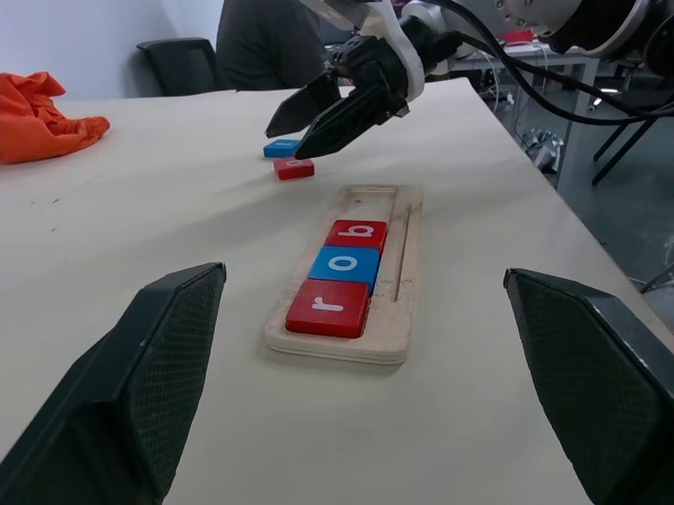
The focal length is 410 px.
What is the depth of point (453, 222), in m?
0.245
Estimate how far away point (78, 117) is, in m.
0.604
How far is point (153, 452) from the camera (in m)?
0.063
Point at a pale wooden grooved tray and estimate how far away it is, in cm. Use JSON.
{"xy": [382, 344], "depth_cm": 15.2}
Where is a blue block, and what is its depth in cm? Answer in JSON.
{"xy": [338, 263], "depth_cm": 19.3}
